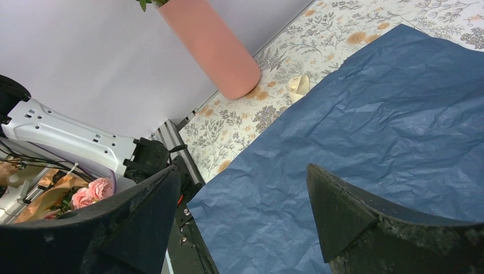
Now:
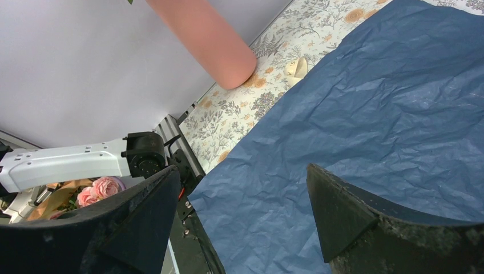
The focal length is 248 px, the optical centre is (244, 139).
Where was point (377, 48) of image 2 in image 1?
[377, 72]
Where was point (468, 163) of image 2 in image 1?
[458, 190]
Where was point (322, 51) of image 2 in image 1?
[324, 70]
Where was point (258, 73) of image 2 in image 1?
[260, 86]
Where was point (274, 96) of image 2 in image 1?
[276, 110]
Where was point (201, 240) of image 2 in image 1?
[199, 248]
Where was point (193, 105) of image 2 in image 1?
[193, 112]
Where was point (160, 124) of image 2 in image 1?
[159, 128]
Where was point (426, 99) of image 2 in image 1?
[422, 126]
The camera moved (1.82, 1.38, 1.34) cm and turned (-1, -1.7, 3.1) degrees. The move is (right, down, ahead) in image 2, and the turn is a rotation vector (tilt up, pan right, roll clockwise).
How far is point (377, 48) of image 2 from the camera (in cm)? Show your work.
Match in image 1: (377, 72)
Lens distortion: small
Without the rotation = (377, 72) rotated by (1, 1.7, -3.1) degrees = (383, 59)
Disparity in y = 59 - 48 = 11 px
Pixels from centre = 59 - 139 = -80 px
Depth = (focal length × move down - pixels from centre × move ahead) / disparity = (248 × 1.38 - (-80) × 1.34) / 11 = (342.24 - (-107.2)) / 11 = 449.44 / 11 = 40.9 cm
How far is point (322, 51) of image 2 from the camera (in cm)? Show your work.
Match in image 1: (324, 70)
Lens distortion: small
Without the rotation = (324, 70) rotated by (1, 1.7, -3.1) degrees = (329, 60)
Disparity in y = 60 - 51 = 9 px, too small to triangulate
Estimated depth ≈ 51.3 cm
